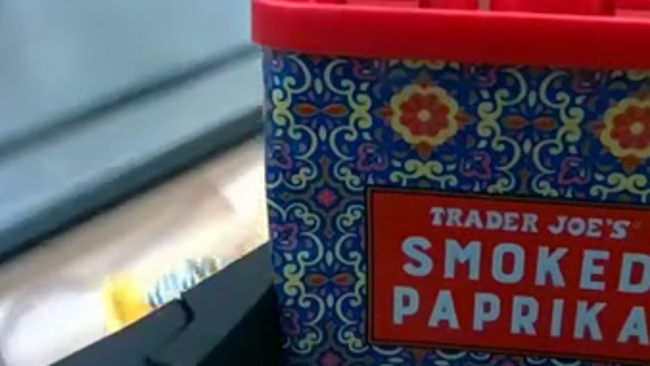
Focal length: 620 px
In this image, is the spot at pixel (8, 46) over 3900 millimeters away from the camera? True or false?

false

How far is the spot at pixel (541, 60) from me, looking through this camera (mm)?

57 millimeters

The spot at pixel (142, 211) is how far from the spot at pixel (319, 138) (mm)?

414 millimeters

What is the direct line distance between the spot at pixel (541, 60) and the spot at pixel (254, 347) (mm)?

46 millimeters

